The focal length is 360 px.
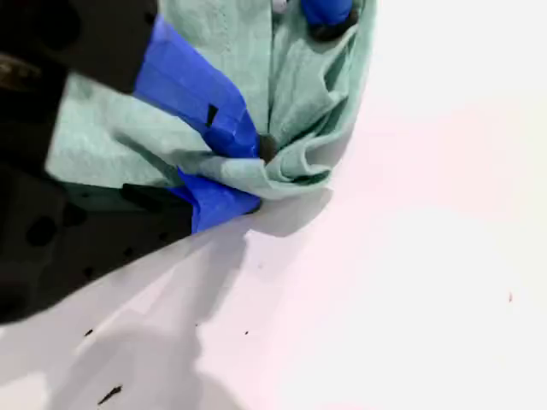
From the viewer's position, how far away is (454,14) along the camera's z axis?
175 millimetres

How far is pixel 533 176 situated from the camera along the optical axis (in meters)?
0.136

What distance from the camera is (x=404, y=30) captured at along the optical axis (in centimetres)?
17.6

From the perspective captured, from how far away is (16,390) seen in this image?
0.135 m

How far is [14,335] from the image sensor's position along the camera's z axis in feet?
0.472
